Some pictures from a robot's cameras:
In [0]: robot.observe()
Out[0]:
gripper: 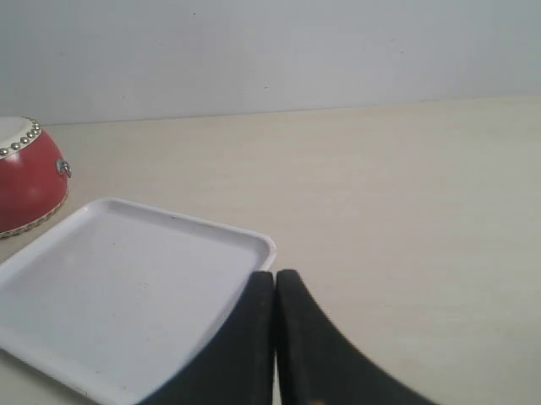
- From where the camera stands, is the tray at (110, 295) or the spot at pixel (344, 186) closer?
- The tray at (110, 295)
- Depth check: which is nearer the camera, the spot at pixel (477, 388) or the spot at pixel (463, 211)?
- The spot at pixel (477, 388)
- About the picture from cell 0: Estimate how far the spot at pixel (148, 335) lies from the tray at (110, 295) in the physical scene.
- Roughly 6.5 centimeters
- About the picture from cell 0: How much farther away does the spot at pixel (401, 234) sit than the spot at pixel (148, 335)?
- Roughly 7.1 centimeters
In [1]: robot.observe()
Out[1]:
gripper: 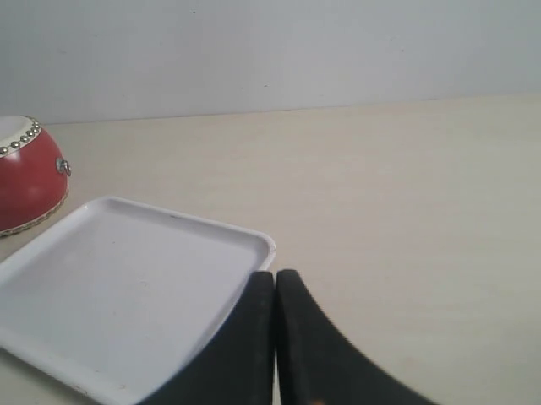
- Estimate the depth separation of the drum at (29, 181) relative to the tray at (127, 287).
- Roughly 7.7 centimeters
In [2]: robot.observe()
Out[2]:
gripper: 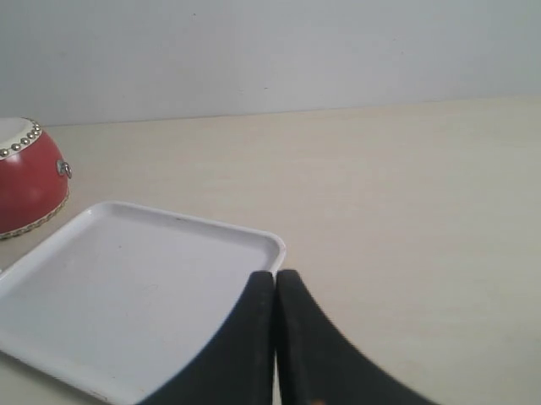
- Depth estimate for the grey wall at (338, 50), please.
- Roughly 62.7 centimeters
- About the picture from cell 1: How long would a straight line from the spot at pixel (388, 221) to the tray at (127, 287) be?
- Roughly 26.2 centimeters
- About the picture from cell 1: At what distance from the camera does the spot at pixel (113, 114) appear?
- Roughly 74.0 centimeters
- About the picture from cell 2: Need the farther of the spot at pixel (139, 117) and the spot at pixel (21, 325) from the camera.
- The spot at pixel (139, 117)
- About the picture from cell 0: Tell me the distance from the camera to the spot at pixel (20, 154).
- Roughly 45.2 centimeters
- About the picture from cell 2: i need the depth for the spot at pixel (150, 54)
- Roughly 66.6 centimeters
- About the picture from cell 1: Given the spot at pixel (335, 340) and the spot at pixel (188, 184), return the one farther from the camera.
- The spot at pixel (188, 184)
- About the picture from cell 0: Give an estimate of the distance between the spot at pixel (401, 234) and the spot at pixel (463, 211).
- Roughly 7.6 centimeters
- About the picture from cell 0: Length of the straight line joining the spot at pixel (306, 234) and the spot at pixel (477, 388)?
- Roughly 19.7 centimeters
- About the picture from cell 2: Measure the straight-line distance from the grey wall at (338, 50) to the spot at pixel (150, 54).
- Roughly 29.6 centimeters
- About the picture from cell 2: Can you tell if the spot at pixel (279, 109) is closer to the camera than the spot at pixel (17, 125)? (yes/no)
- No
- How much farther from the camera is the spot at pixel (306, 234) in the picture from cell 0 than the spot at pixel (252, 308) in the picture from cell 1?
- 33.3 centimeters
